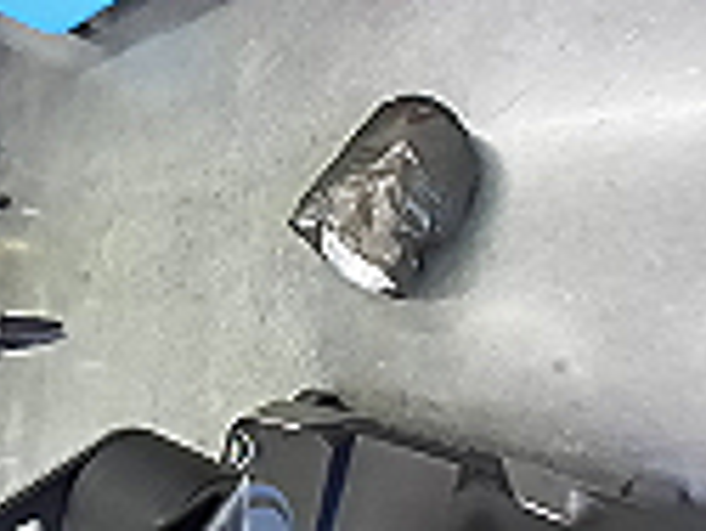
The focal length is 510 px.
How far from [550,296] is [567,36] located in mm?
457

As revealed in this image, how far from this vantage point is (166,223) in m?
1.513

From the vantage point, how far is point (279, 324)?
1.196 meters

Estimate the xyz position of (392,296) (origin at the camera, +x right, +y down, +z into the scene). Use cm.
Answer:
(7.5, 6.0, 98.4)

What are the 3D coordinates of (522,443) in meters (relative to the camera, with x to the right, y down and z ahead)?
(0.279, 0.295, 0.851)

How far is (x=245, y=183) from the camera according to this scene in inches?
52.47

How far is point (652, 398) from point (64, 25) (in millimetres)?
2169

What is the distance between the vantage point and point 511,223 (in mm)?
912

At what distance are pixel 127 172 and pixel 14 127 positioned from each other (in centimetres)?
109.9

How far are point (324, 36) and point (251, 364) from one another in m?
0.818

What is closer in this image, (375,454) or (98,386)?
(375,454)

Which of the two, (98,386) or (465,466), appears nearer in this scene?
(465,466)

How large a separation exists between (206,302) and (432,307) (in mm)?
668

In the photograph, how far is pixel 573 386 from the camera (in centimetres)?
82.2

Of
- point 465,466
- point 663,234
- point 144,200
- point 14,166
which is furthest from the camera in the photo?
point 14,166

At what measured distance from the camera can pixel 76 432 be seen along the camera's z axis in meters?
1.657

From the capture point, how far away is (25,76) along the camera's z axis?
2.336 metres

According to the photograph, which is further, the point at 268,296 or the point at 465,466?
the point at 268,296

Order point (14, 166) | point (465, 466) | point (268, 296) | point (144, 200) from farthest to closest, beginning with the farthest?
point (14, 166), point (144, 200), point (268, 296), point (465, 466)

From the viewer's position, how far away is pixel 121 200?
5.518ft

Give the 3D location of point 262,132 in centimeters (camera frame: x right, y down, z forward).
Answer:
(-23.6, -34.7, 132.2)

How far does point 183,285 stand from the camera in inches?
56.11

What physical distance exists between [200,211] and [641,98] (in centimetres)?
107.9
